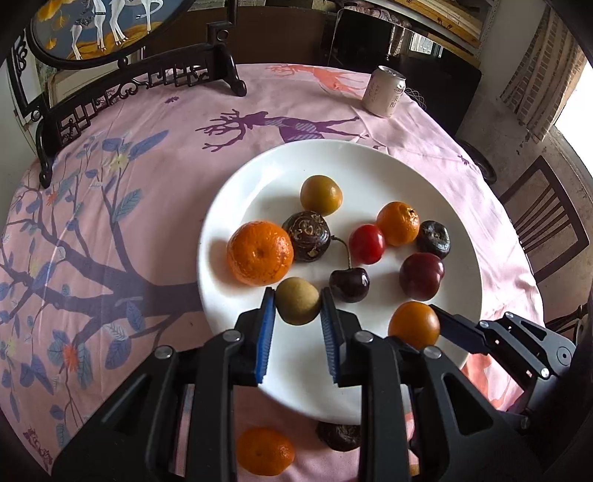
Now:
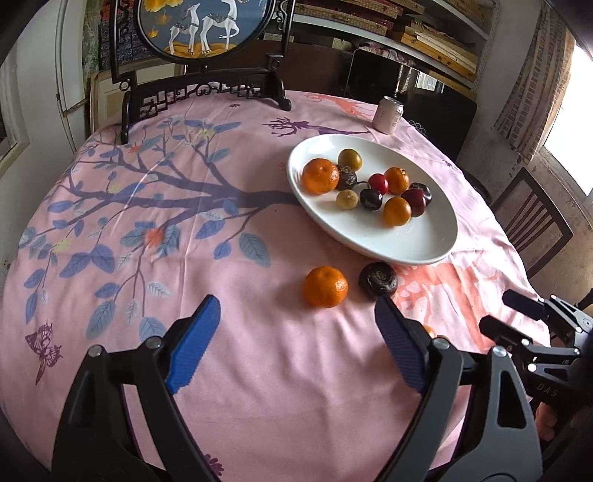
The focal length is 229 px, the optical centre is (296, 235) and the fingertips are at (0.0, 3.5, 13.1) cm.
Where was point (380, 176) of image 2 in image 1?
[370, 230]
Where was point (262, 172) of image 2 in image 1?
[179, 237]
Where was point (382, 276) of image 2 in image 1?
[349, 430]
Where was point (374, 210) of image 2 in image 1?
[354, 301]
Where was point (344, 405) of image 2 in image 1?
out of view
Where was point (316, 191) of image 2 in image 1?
[252, 285]
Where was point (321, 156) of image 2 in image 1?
[272, 190]
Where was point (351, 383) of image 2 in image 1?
out of view
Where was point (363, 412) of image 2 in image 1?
out of view
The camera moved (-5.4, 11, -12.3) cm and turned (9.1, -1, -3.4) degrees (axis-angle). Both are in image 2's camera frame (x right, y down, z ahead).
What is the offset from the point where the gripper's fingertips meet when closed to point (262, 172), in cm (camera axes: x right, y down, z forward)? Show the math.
In image 1: (179, 237)
Lens distortion: small
With the camera's turn undone = (179, 237) rotated by (-9.1, 1, 3.4) degrees = (182, 267)
Parallax in y = 267 - 172 = 95 px
Pixels from centre = 267 - 235 = 32 px
Depth = (focal length * move down - pixels from centre * move ahead) / parallax = (229 * 11 - 32 * (-12.3)) / 95 = (2519 - (-393.6)) / 95 = 2912.6 / 95 = 30.7 cm
Right of the camera ~ -4.7 cm
Down from the camera ~ -8.8 cm
From the fingertips = (right, down, depth) - fingertips = (-4.7, -8.8, 30.7) - (0.0, 3.5, 13.1) = (-4.7, -12.3, 17.6) cm
Between the fingers? no
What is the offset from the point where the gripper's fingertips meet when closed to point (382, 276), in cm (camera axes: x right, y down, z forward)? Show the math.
In image 1: (349, 430)
Lens distortion: too large to triangulate
Depth ~ 21.0 cm
Right of the camera ~ 8.4 cm
Down from the camera ~ 4.0 cm
From the fingertips = (right, down, depth) - fingertips = (8.4, 4.0, 21.0) - (0.0, 3.5, 13.1) = (8.4, 0.5, 7.9) cm
Between the fingers? no
